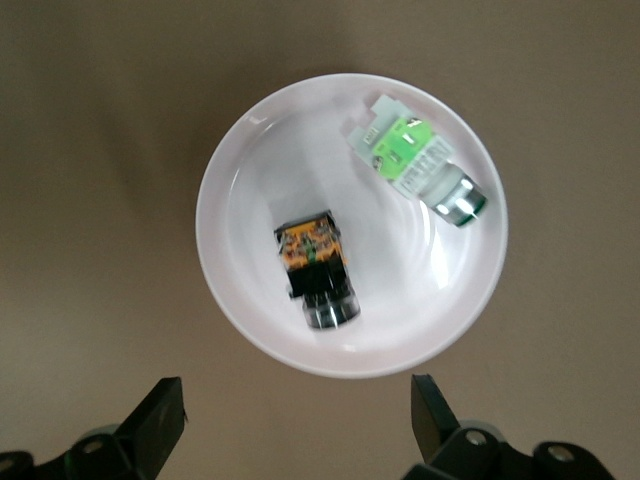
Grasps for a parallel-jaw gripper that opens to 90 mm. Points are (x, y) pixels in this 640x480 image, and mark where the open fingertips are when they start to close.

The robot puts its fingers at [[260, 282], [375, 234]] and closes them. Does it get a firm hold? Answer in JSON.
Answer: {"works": true}

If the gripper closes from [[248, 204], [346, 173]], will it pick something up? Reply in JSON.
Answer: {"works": false, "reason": "misses"}

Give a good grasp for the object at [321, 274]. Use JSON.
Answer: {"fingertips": [[273, 277], [363, 254]]}

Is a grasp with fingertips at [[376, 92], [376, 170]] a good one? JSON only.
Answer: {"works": false, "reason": "too_narrow"}

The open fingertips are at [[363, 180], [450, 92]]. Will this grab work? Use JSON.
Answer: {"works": true}

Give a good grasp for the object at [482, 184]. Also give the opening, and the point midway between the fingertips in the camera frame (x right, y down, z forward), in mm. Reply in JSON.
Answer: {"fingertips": [[374, 201], [378, 56]], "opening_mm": 81, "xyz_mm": [31, -63, 224]}

